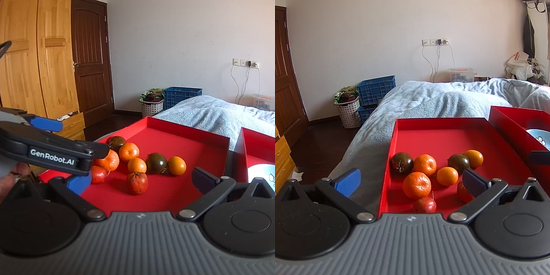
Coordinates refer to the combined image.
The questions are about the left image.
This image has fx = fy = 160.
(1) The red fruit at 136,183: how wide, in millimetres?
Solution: 28 mm
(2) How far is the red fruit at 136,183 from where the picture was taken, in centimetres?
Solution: 22.2 cm
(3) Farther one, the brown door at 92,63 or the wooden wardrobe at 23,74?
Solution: the brown door
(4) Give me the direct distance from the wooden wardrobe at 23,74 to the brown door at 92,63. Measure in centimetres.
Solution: 141.1 cm
